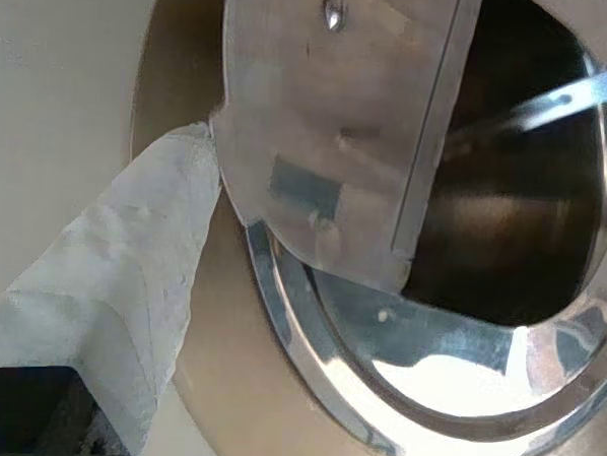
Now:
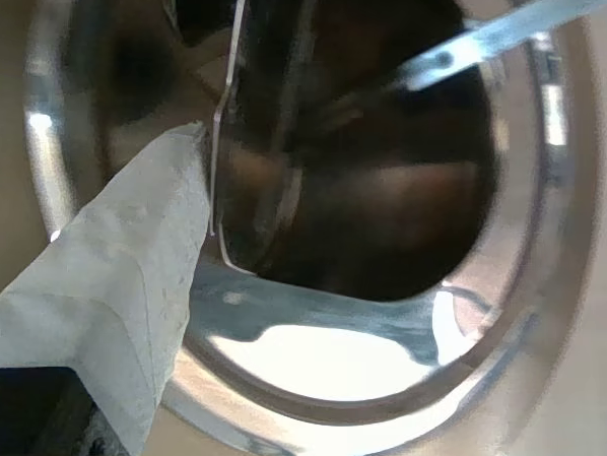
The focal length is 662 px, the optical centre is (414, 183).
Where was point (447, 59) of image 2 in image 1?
[565, 100]
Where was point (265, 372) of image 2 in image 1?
[403, 385]
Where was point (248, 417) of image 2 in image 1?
[390, 426]
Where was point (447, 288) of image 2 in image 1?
[560, 320]
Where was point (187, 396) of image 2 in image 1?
[344, 403]
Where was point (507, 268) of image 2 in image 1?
out of view
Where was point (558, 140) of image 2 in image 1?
out of view
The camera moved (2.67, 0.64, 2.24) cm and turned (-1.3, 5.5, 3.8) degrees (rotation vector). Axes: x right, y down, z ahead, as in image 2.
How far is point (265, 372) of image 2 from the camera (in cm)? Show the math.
In image 1: (403, 385)
Lens distortion: small
With the camera's turn undone = (403, 385) rotated by (1.3, -5.5, -3.8) degrees = (352, 372)
Parallax in x = 352 − 265 = 87 px
Pixels from centre = 352 − 414 = -62 px
Depth = (focal length × move right − pixels from centre × move ahead) / parallax = (662 × 2.67 − (-62) × 2.24) / 87 = (1767.54 − (-138.88)) / 87 = 1906.42 / 87 = 21.9 cm
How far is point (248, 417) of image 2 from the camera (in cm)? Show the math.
In image 1: (390, 426)
Lens distortion: small
With the camera's turn undone = (390, 426) rotated by (1.3, -5.5, -3.8) degrees = (342, 414)
Parallax in x = 342 − 248 = 94 px
Pixels from centre = 342 − 414 = -72 px
Depth = (focal length × move right − pixels from centre × move ahead) / parallax = (662 × 2.67 − (-72) × 2.24) / 94 = (1767.54 − (-161.28)) / 94 = 1928.82 / 94 = 20.5 cm
